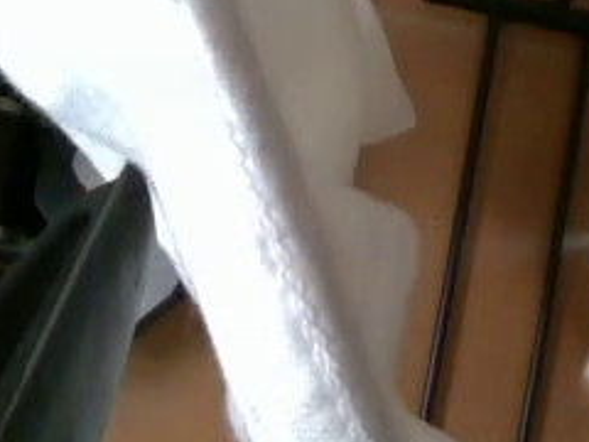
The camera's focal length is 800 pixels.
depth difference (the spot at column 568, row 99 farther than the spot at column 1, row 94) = 0.28 metres
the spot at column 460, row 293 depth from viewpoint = 1.23 metres
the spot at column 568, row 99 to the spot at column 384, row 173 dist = 0.33 metres
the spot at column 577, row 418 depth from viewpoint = 1.23 metres
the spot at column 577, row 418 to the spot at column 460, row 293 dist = 0.28 metres
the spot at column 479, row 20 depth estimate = 1.26 metres
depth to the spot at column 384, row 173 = 1.23 metres
